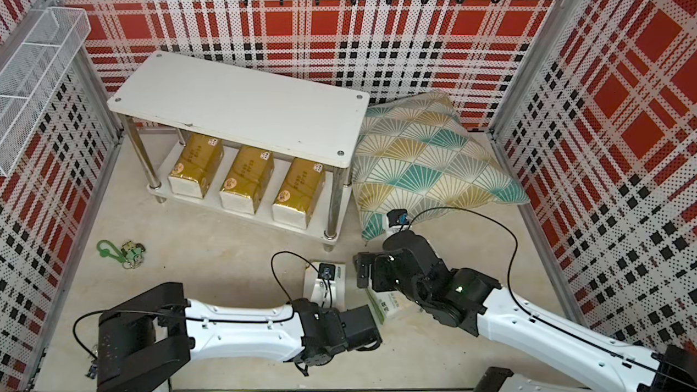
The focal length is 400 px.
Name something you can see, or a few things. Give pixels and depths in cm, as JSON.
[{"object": "green figure keychain", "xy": [131, 255], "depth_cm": 95.4}, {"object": "white two-tier shelf", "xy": [275, 151], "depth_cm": 73.9}, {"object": "green gold patterned cushion", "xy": [416, 154], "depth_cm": 95.3}]
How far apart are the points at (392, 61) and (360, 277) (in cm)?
64.4
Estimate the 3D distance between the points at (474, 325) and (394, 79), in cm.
77.8
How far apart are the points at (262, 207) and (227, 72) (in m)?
0.328
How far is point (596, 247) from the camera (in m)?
0.883
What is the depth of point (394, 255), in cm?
62.1
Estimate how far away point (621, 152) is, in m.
0.812
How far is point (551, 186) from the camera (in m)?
1.030
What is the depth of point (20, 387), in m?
0.832
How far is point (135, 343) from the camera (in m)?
0.463
